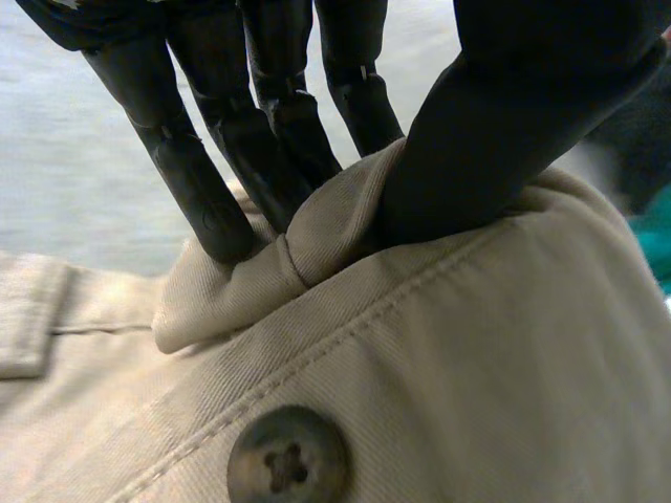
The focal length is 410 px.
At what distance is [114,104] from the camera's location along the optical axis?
76.6 cm

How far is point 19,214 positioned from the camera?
1.964 ft

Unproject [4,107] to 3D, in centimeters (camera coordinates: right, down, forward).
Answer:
(-54.6, -24.3, 67.2)

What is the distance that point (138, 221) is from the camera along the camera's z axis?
2.201 feet

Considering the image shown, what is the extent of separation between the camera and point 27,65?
731 millimetres

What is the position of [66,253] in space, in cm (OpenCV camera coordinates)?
(-39.6, -0.3, 59.9)

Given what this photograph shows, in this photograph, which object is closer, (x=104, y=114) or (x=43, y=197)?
(x=43, y=197)

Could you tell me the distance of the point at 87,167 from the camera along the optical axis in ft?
2.232

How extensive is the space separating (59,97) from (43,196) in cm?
21.7

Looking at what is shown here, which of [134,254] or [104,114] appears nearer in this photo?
[134,254]

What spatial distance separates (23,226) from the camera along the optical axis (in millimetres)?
592

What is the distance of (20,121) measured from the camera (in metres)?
0.671

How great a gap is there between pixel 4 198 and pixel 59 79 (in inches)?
10.81

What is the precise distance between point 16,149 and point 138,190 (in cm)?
18.6

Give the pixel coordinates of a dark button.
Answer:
[309,451]

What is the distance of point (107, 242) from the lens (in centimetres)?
63.2

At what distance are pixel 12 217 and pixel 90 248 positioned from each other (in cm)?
11.3
